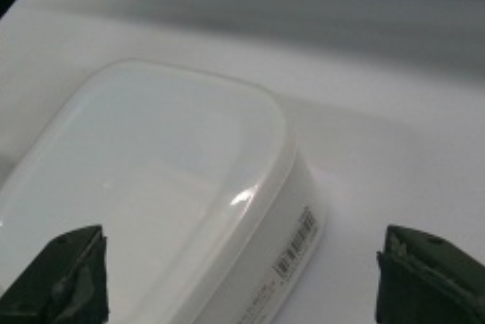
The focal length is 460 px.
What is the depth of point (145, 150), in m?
0.17
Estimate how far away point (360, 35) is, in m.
0.24
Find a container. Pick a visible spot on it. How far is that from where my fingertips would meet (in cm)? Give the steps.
Where the fingertips would meet: at (240, 259), depth ≈ 11.2 cm
Container: at (147, 190), depth ≈ 16.5 cm
Ahead = object depth − fingertip depth = 16.5 − 11.2 = 5.3 cm
Right of the fingertips ≈ -2.9 cm
Down from the fingertips ≈ -2.1 cm
Distance = √(ahead² + right² + down²) = √(5.3² + (-2.9)² + (-2.1)²) = 6.4 cm
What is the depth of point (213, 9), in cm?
30.8
